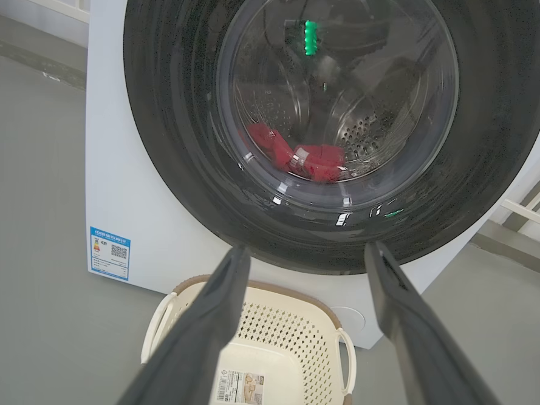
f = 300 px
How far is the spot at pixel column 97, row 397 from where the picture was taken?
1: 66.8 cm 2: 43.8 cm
2
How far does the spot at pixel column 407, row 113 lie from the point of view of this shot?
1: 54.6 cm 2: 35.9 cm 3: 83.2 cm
2
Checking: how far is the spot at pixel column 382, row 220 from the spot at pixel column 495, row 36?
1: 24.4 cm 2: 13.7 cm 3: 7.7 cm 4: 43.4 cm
1
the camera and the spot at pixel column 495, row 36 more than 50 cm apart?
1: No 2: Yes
1
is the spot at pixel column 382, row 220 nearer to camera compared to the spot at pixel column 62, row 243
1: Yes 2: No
1
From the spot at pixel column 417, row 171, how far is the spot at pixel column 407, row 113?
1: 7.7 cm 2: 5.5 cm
1
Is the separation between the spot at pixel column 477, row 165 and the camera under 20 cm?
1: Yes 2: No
2
